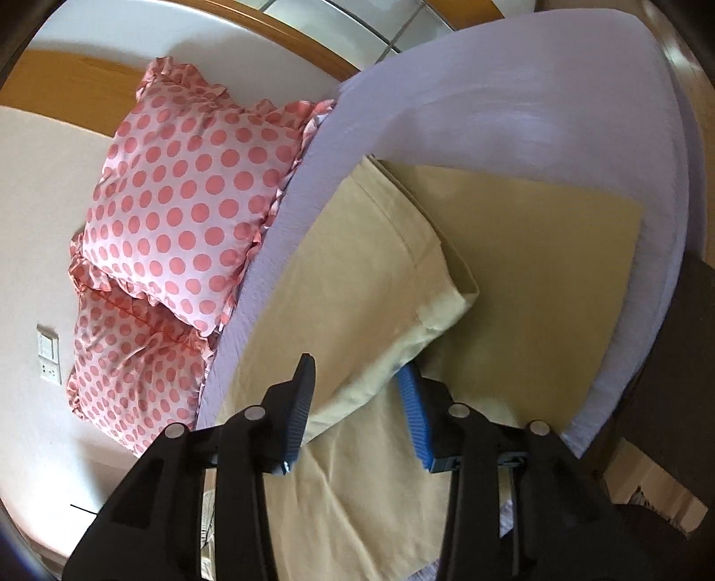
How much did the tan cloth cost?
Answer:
I can't tell from the photo.
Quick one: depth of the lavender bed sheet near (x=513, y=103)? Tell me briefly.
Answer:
Around 11.2 centimeters.
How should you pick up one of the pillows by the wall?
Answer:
Grip it gently by its main body rather than pulling on the ruffled edge, which could tear.
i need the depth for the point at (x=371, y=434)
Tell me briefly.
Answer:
12.6 centimeters or so.
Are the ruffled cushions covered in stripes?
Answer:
No, they are covered in polka dots.
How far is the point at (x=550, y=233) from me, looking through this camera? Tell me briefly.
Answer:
About 8.7 centimeters.
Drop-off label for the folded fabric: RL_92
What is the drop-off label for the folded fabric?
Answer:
RL_92
